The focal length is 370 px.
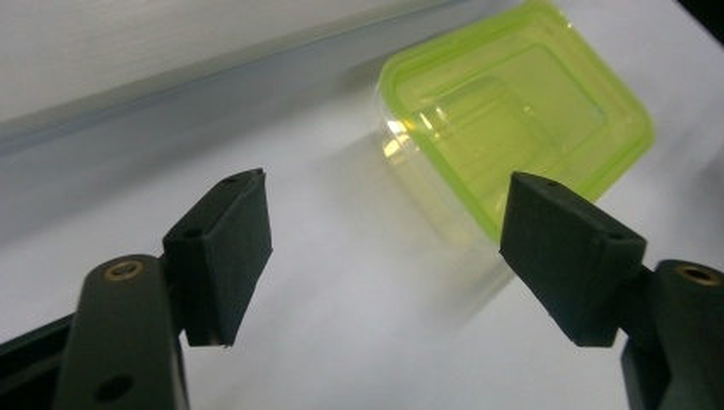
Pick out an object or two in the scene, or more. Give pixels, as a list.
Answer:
- green-lidded container [519, 111]

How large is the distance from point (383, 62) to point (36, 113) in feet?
0.590

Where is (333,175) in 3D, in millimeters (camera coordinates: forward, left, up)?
(198, 15, 16)

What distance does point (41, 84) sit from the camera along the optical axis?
15.7 centimetres

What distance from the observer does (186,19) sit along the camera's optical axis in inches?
7.49

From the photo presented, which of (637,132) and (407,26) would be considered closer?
(637,132)

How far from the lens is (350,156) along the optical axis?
8.08 inches

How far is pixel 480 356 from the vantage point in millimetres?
183

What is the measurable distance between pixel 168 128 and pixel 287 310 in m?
0.105

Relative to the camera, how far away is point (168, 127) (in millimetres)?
181

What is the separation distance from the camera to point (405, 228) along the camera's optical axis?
0.650 ft

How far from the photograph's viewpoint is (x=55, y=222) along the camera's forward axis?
0.152 metres

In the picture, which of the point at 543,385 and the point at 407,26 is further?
the point at 407,26

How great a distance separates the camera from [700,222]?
0.271 metres

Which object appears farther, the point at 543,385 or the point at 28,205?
the point at 543,385

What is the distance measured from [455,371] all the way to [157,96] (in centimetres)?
19.9

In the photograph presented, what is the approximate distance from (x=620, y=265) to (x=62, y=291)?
18.5cm

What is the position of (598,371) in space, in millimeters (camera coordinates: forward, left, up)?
(200, -128, -90)
